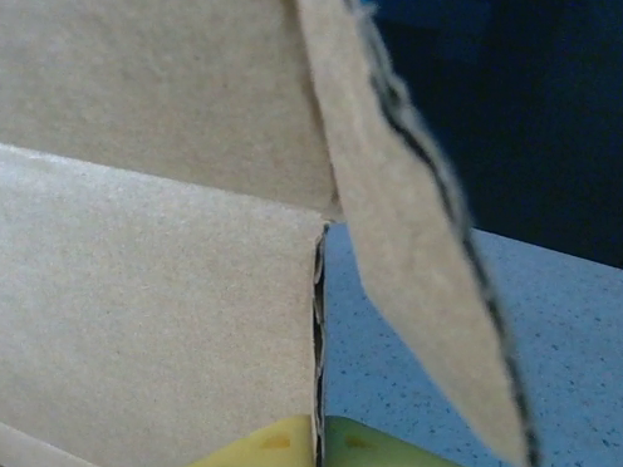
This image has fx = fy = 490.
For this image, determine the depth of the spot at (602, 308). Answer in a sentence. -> The image puts the spot at (602, 308) at a depth of 38cm.
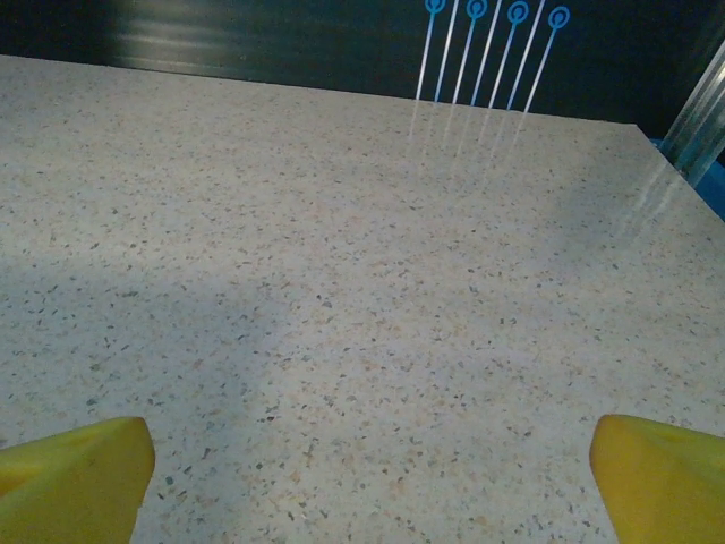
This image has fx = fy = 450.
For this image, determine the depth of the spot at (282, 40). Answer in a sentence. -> The image puts the spot at (282, 40) at a depth of 40cm.
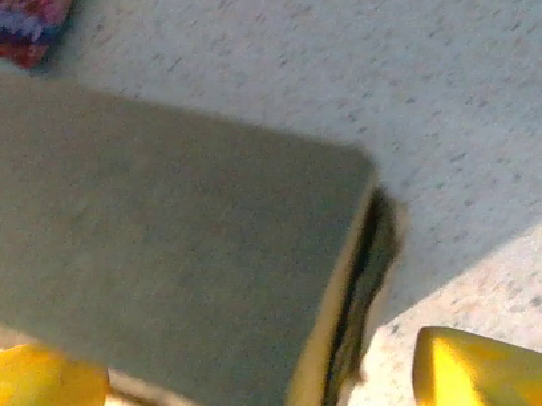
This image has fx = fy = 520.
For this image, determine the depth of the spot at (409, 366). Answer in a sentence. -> The image puts the spot at (409, 366) at a depth of 23cm.
